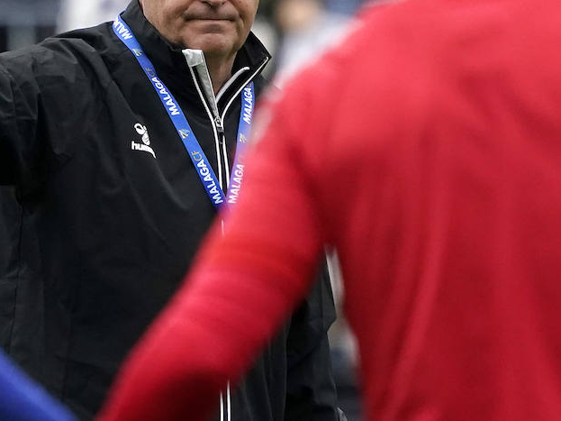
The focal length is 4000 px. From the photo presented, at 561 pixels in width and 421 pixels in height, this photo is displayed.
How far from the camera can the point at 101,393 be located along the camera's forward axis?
884 centimetres

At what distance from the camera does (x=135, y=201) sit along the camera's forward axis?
8.91m

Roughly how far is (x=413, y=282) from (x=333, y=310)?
14.3 ft

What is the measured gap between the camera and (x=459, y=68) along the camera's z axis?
5331 mm

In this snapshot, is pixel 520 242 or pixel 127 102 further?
pixel 127 102

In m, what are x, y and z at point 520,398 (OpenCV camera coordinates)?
(0.31, 0.24, 5.20)

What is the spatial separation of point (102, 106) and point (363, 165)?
3795 millimetres

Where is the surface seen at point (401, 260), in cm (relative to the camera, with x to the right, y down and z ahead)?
(16, 7, 532)

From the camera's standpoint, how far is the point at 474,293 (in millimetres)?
5249

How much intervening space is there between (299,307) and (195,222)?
0.49 meters

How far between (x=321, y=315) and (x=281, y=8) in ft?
29.3

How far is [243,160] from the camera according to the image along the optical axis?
30.2 ft

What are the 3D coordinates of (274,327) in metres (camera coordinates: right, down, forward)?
(-0.01, 0.16, 5.45)

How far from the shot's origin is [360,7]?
1862 cm

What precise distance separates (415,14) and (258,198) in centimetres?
34

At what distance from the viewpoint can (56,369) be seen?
350 inches

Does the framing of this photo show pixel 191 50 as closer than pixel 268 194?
No

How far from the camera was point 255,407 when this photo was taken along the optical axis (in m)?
8.98

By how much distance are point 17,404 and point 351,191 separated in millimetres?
632

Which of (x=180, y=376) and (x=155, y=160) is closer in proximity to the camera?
(x=180, y=376)

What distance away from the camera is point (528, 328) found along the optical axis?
17.1 feet
